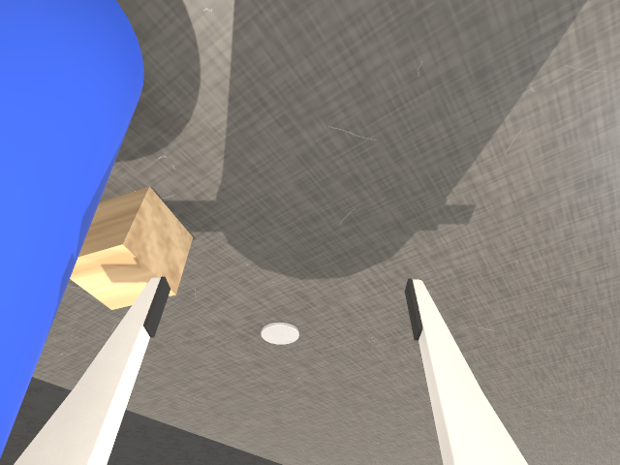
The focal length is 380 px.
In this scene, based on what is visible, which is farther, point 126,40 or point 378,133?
point 378,133

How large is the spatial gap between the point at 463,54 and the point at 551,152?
0.052 m

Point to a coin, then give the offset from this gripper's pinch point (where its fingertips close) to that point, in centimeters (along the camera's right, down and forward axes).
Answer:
[280, 333], offset (-0.9, 4.1, 9.0)

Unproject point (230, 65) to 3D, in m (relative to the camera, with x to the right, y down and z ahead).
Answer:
(-0.023, -0.049, 0.111)

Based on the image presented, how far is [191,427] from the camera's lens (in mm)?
339

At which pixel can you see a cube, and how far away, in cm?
[131, 248], 12.5 cm

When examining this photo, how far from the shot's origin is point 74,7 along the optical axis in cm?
8.0

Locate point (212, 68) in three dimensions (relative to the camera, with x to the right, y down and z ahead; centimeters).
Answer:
(-2.9, -4.8, 11.1)

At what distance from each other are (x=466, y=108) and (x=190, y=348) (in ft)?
0.657

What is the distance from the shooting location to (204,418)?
12.65 inches

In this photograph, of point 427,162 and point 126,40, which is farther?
point 427,162

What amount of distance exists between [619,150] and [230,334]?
199 mm

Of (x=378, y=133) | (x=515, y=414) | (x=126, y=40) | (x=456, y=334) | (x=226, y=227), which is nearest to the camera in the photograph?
(x=126, y=40)

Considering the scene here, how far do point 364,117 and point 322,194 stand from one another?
0.035 metres

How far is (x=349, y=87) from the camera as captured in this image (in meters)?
0.116

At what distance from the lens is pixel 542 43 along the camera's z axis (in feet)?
0.350

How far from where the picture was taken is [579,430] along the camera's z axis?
347 millimetres

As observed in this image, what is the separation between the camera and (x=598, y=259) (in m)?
0.174

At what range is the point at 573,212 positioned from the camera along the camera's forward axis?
153 mm
